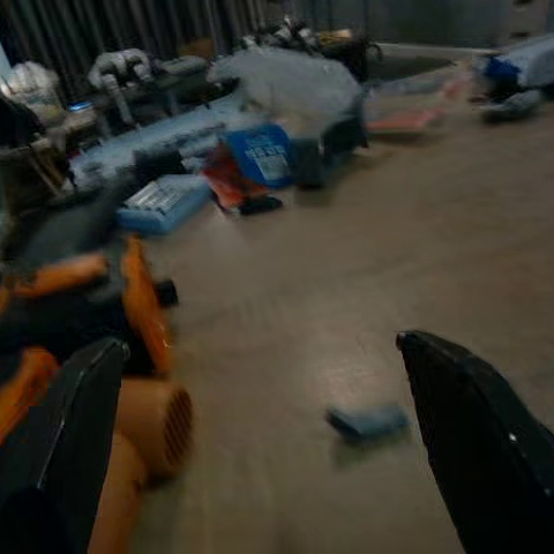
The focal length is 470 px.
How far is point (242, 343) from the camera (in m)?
0.289
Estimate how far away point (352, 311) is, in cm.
28.6
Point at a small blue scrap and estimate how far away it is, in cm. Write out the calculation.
Location: (366, 421)
Edges: (330, 425), (410, 422)
Apparent size = √((410 - 330)² + (425 - 422)²) = 80 px
Physical size ≈ 3.6 cm
Depth = focal length × physical size / apparent size = 470 × 3.6 / 80 = 21.1 cm
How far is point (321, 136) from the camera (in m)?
0.429
